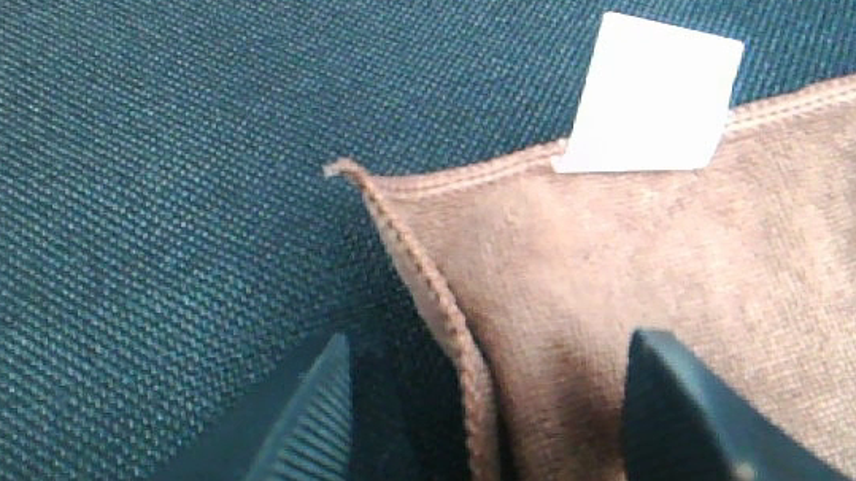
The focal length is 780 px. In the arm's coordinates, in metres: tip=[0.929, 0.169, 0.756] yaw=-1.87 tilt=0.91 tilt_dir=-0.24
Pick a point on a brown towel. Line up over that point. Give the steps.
Brown towel: at (821, 264)
Going straight down, the gripper lands at: (486, 404)
Offset right in the picture ≈ 0.062 m
Offset up in the picture ≈ 0.029 m
Picture right, in the arm's axes = (cos(yaw), sin(yaw)) = (cos(-1.87), sin(-1.87)) = (-0.295, -0.956)
Picture up, in the arm's axes = (-sin(yaw), cos(yaw)) = (0.956, -0.295)
Move = offset right · picture right + offset up · picture up = 0.062 · (-0.295, -0.956) + 0.029 · (0.956, -0.295) = (0.009, -0.068) m
Goal = tip + move = (0.929, 0.169) + (0.009, -0.068) = (0.938, 0.101) m
Length of the move = √(0.009² + (-0.068)²) = 0.069 m
Lined up before moving (within 0.02 m)? 0.069 ≥ 0.02, so no
